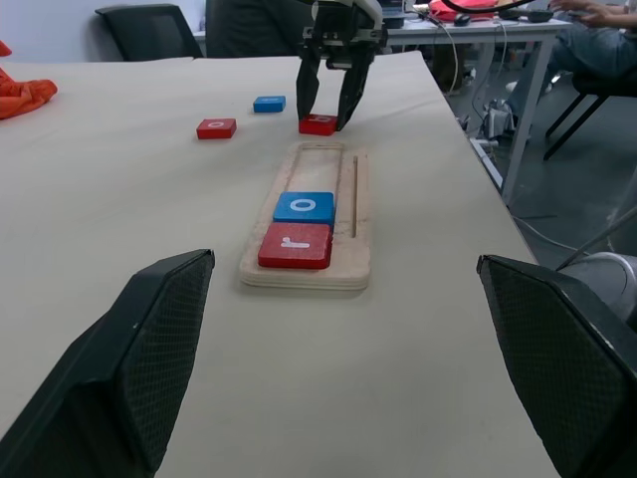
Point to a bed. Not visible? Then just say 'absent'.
absent
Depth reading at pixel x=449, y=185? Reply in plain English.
The depth is 26.1 cm.
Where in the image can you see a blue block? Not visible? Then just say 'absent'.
x=270, y=105
